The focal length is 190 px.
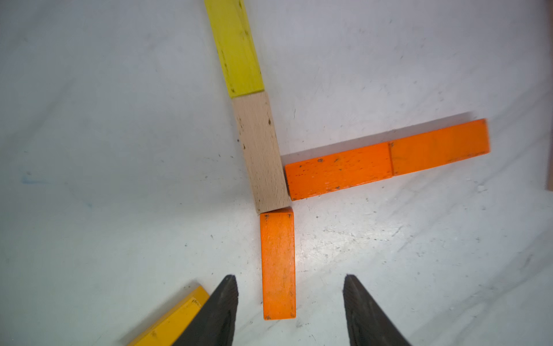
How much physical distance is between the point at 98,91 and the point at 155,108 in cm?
4.3

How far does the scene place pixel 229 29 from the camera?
139 millimetres

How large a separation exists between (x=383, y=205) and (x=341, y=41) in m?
0.136

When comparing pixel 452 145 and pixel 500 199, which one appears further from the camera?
pixel 500 199

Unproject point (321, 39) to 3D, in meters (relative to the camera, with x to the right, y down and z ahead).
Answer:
(0.029, -0.102, 0.157)

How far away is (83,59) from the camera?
0.149m

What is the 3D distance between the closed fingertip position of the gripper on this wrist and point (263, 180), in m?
0.077

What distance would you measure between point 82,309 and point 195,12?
0.824 feet

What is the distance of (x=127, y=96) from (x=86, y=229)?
0.109 meters

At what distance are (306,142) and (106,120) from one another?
0.161 metres

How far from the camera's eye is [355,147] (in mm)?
169

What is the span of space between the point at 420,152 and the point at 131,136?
23.6 centimetres

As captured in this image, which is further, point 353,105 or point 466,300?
point 466,300

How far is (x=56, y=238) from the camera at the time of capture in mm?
161

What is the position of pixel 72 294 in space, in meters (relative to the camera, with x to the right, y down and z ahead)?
(-0.184, 0.097, 0.167)

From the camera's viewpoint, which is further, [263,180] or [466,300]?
[466,300]

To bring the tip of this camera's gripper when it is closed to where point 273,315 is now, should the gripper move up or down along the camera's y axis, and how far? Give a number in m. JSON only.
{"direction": "down", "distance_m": 0.063}

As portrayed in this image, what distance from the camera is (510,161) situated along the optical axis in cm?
17.9

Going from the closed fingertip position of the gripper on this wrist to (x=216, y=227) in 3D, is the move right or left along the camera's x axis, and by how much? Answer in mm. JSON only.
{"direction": "left", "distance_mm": 61}

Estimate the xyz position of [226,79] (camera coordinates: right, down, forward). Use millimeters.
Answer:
(-44, -65, 144)

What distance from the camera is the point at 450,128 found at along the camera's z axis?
0.160 meters

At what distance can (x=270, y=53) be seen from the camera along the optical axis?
157 mm

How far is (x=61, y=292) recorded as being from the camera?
6.54 inches

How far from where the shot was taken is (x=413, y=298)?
18.7 cm

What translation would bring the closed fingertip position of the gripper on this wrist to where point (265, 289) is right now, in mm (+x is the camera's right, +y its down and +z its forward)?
(-17, 41, 69)
